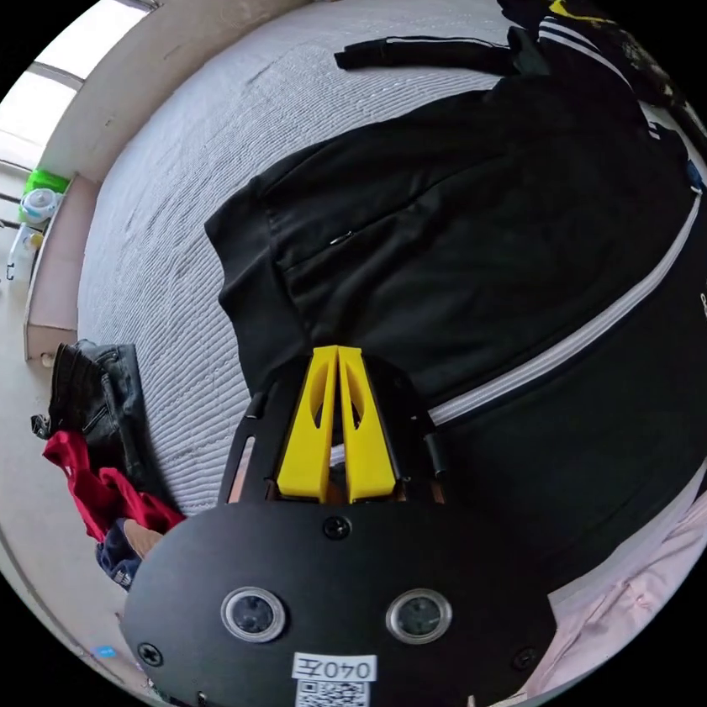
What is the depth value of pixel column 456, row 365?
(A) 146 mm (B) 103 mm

A

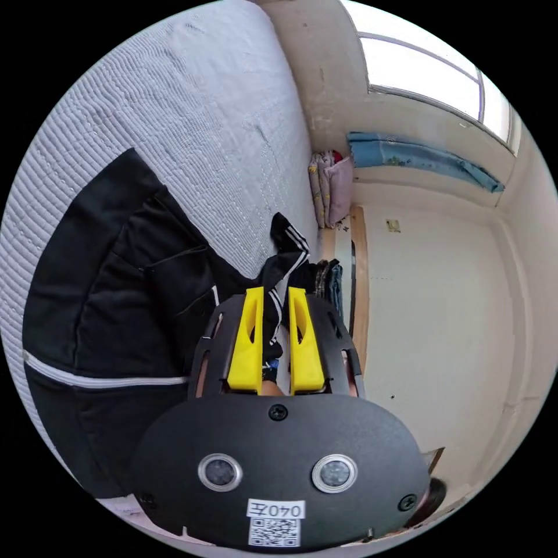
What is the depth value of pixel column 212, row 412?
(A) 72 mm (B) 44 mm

B

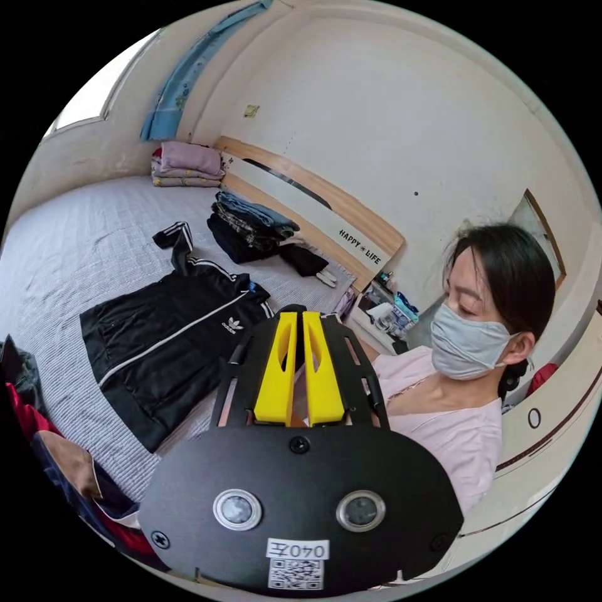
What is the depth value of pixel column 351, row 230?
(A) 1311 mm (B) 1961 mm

A

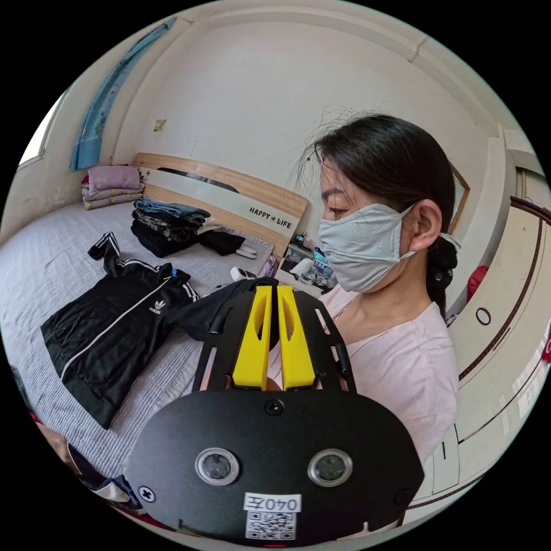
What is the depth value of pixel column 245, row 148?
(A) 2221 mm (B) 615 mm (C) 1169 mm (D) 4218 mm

C

